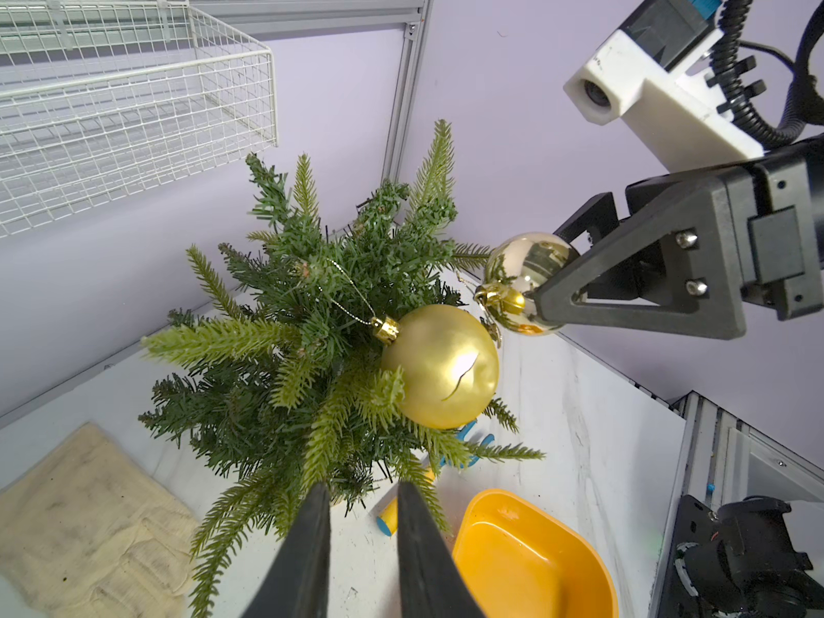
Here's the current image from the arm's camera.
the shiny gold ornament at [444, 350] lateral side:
right
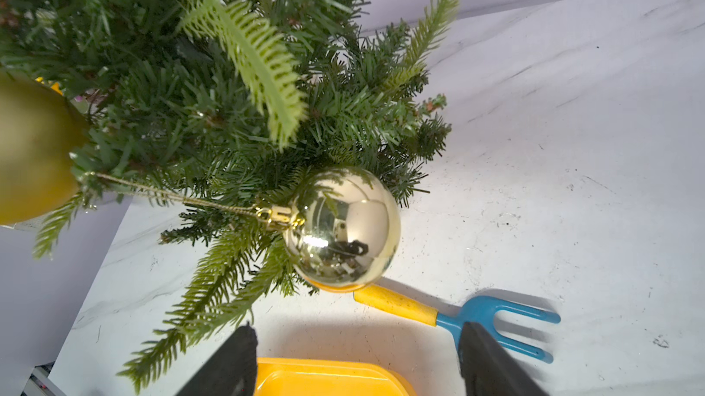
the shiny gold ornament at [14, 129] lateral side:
left
